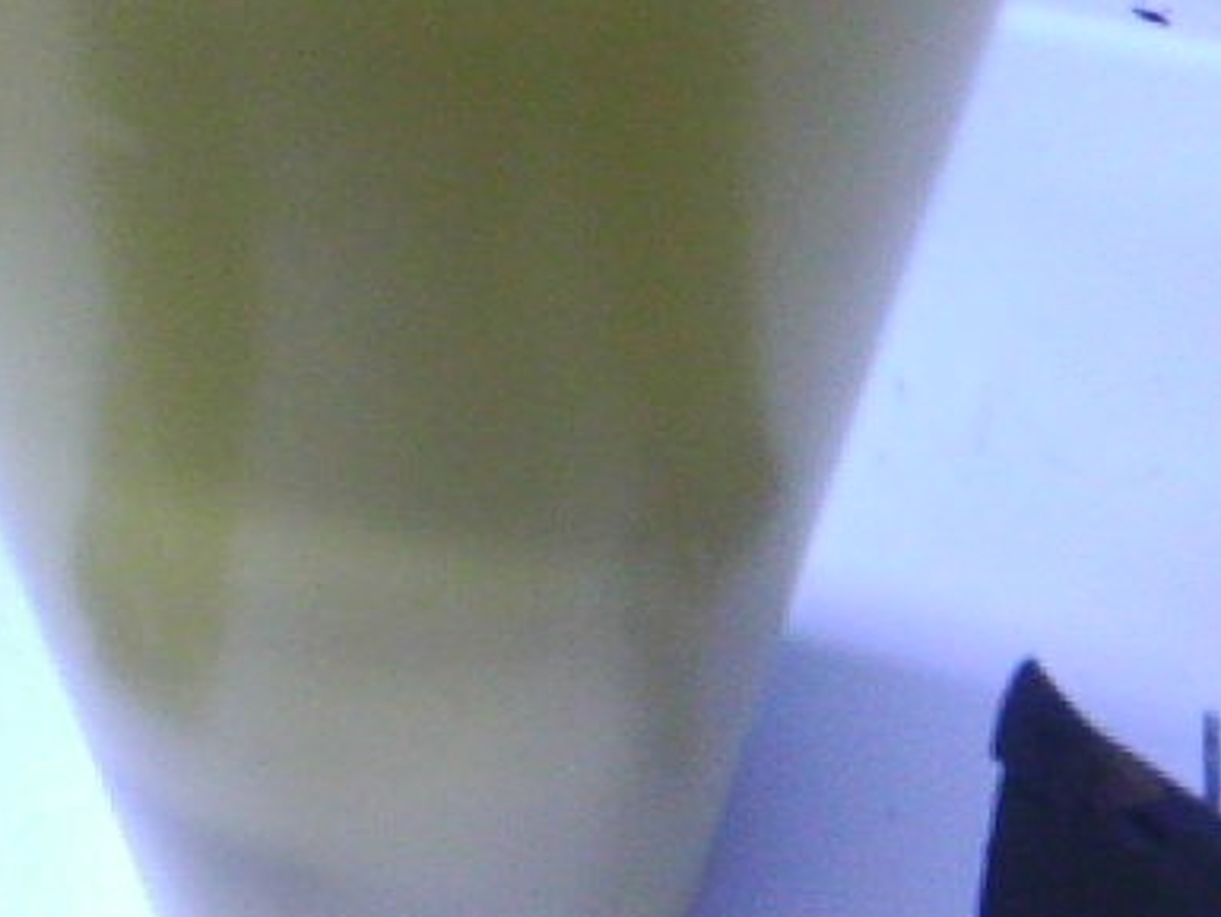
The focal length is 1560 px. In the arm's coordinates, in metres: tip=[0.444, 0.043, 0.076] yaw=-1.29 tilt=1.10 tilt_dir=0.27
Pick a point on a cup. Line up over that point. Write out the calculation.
Cup: at (394, 109)
Where the gripper would land: (477, 848)
Offset right in the picture: about -0.005 m
Offset up in the picture: about -0.002 m
Picture right, in the arm's axes = (cos(yaw), sin(yaw)) = (cos(-1.29), sin(-1.29)) = (0.277, -0.961)
Picture up, in the arm's axes = (-sin(yaw), cos(yaw)) = (0.961, 0.277)
Move = offset right * picture right + offset up * picture up = -0.005 * (0.277, -0.961) + (-0.002) * (0.961, 0.277) = (-0.003, 0.004) m
New position = tip + move = (0.444, 0.043) + (-0.003, 0.004) = (0.441, 0.047) m
Length of the move = sqrt((-0.003)^2 + 0.004^2) = 0.005 m
Lined up already (within 0.02 m)? 0.005 < 0.02, so yes
